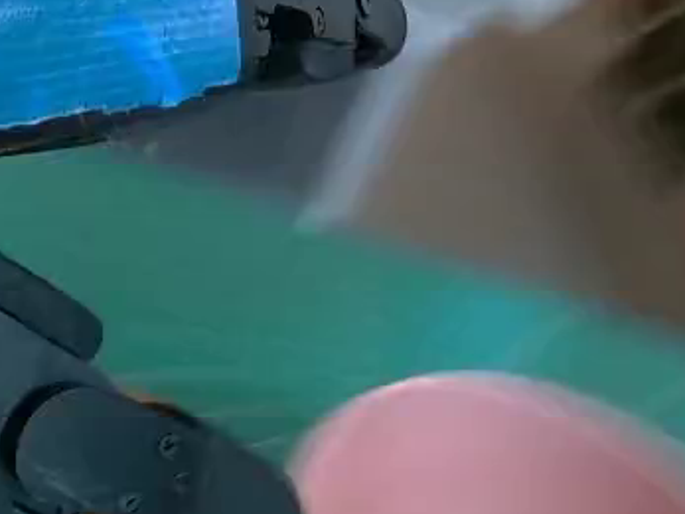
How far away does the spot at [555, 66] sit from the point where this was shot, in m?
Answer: 3.021 metres
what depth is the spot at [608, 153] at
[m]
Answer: 2.561 metres
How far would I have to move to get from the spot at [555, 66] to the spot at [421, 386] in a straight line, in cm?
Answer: 295.9 centimetres
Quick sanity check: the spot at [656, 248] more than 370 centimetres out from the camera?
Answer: no
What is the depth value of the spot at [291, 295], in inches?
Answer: 16.8 inches
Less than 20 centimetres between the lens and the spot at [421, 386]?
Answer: no
